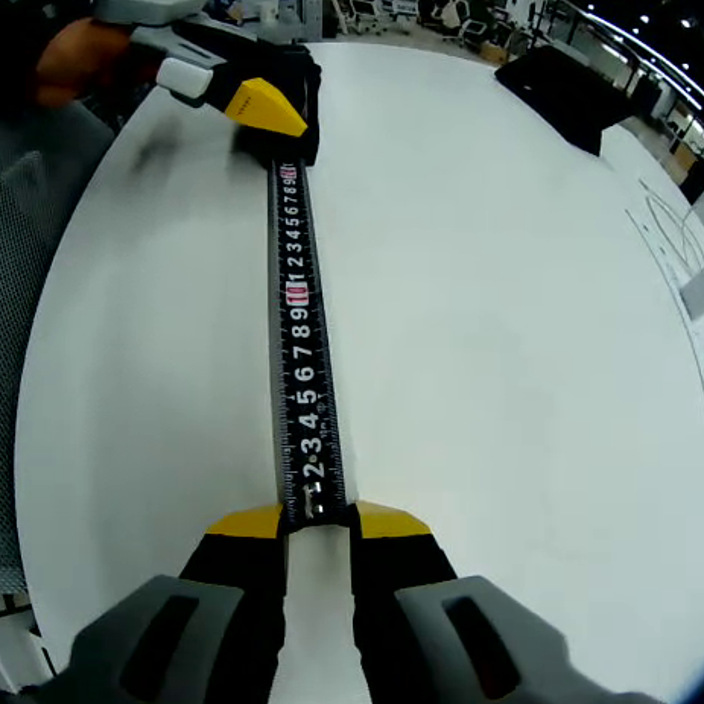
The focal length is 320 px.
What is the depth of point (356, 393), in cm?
14.3
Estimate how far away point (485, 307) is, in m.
0.158
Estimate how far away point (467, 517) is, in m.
0.119
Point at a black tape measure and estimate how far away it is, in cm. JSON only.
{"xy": [307, 440], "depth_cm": 12.3}
